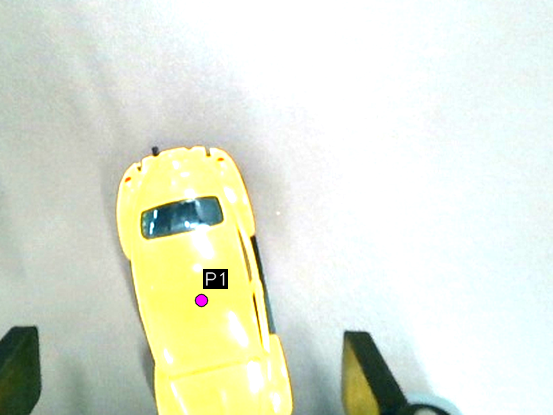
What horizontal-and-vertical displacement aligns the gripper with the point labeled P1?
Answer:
Right: 0.2 centimetres, up: 1.3 centimetres
